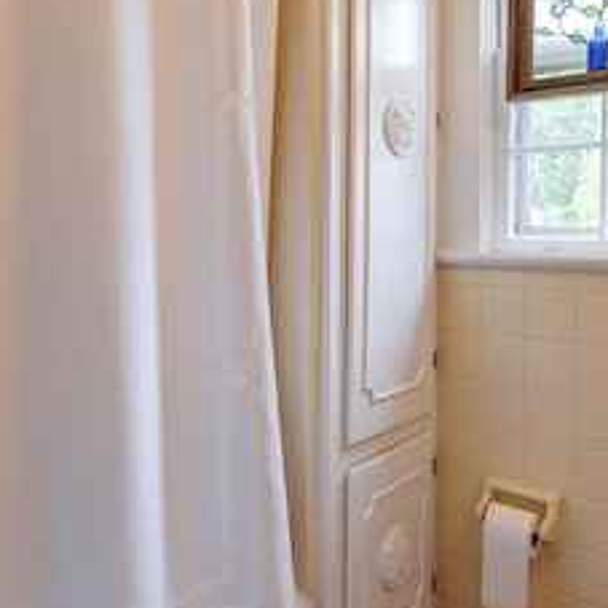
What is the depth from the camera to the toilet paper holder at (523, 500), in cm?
145.0
